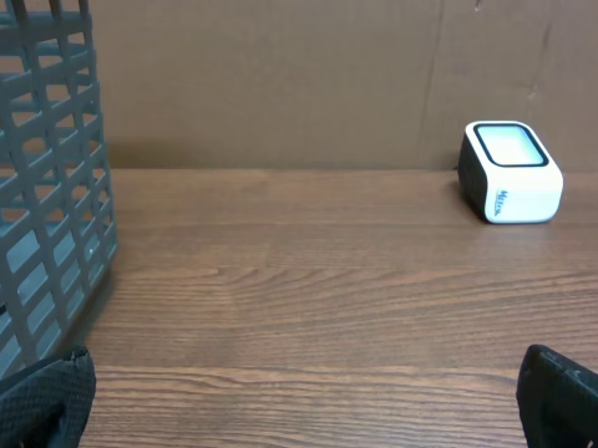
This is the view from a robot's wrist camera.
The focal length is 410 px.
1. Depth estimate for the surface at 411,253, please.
Roughly 0.427 m.
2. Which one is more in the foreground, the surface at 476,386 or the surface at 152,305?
The surface at 476,386.
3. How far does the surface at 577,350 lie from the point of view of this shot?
Roughly 0.312 m.
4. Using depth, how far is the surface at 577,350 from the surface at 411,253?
Roughly 0.166 m.
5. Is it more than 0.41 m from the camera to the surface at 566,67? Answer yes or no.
Yes.
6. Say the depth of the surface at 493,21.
Roughly 0.522 m.
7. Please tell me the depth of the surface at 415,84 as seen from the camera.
Roughly 0.567 m.
